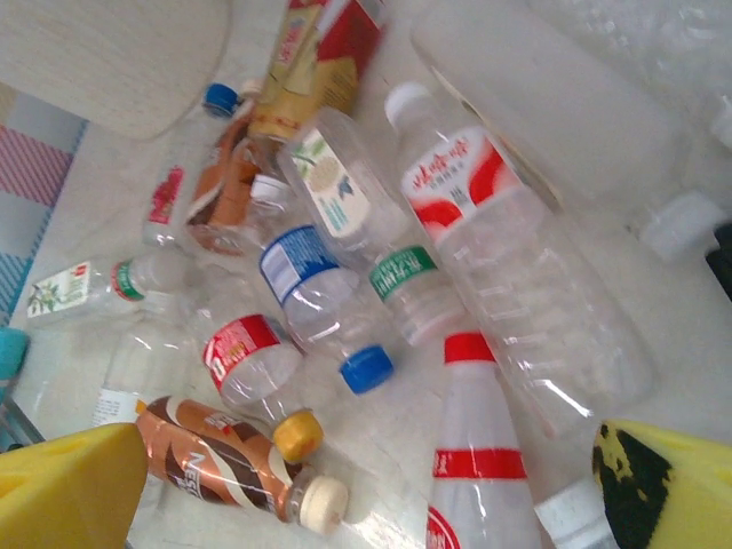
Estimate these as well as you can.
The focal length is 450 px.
In real life, the bigger of the brown bottle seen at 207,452 and the yellow cap seen at 299,435 is the brown bottle.
Relative to the blue cap seen at 370,366, the brown bottle is on the left in the image.
The brown bottle is the target; the vertical direction the blue cap seen at 370,366 needs to travel in the image is down.
